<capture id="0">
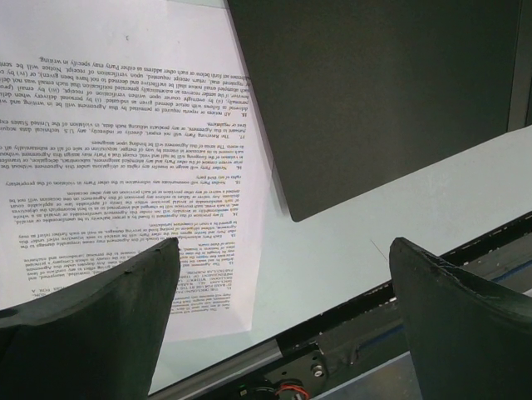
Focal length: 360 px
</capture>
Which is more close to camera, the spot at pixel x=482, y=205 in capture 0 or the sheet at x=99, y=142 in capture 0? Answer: It's the sheet at x=99, y=142 in capture 0.
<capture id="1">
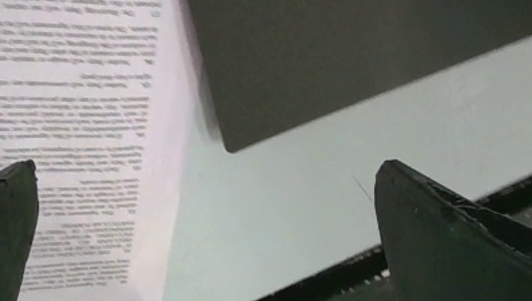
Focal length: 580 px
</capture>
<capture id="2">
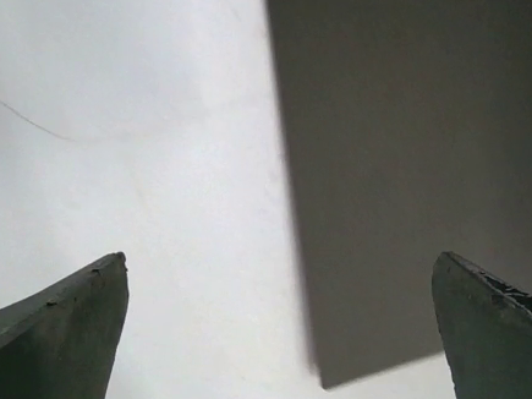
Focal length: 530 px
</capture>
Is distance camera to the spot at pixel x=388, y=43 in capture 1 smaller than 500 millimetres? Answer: yep
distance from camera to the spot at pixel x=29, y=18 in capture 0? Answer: The spot at pixel x=29, y=18 in capture 0 sits about 210 millimetres away.
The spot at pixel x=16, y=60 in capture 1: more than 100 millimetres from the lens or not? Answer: yep
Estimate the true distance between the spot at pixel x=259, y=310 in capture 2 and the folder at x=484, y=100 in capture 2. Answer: Straight line: 166 millimetres.
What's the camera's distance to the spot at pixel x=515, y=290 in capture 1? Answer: That's 87 millimetres.
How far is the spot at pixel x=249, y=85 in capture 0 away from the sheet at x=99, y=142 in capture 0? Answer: 111 millimetres or so.
